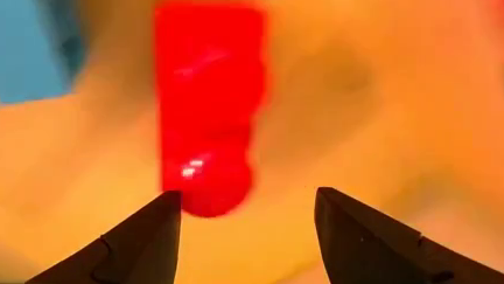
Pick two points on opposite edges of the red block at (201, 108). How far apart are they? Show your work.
Physical span ~ 2.7 cm
Edges: (159, 108), (258, 108)
Span in the image = 258 - 159 = 99 px
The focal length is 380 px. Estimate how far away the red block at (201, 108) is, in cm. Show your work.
Depth = focal length * physical span / span in the image = 380 * 2.7 / 99 = 10.4 cm
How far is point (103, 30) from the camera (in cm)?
12.1
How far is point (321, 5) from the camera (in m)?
0.12
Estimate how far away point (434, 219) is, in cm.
18.5
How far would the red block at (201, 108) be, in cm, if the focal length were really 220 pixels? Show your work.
Depth = focal length * physical span / span in the image = 220 * 2.7 / 99 = 6.0 cm
